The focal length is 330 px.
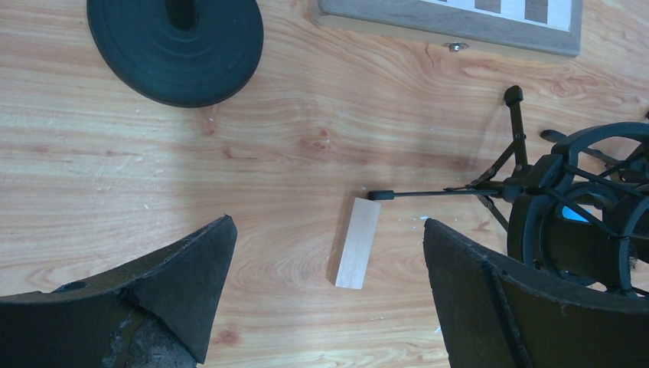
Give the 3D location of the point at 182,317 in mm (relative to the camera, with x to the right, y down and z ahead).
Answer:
(-44, 39, 98)

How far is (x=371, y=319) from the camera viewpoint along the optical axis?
299mm

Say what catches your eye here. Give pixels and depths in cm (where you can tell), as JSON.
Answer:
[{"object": "round-based stand", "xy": [176, 46], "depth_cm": 21.6}, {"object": "shock mount", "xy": [582, 225]}]

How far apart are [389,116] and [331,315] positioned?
0.593 feet

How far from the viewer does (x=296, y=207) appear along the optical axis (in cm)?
26.9

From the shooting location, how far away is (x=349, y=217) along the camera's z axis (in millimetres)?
278

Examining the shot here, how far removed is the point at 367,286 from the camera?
0.30 metres

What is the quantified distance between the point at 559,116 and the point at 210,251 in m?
0.41

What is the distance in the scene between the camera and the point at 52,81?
0.681 ft

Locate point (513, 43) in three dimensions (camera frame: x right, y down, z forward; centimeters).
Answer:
(17.3, -13.6, 31.0)

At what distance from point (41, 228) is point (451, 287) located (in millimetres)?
246

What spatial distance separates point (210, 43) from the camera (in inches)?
8.83

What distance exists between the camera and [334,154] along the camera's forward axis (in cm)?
27.8

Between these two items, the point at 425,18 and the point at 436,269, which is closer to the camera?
the point at 436,269

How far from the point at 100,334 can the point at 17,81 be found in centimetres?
22.4

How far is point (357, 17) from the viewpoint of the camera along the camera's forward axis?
0.25 metres

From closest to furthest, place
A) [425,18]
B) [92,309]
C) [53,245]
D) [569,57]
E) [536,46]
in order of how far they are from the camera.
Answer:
[92,309] → [53,245] → [425,18] → [536,46] → [569,57]

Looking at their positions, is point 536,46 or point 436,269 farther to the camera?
point 536,46
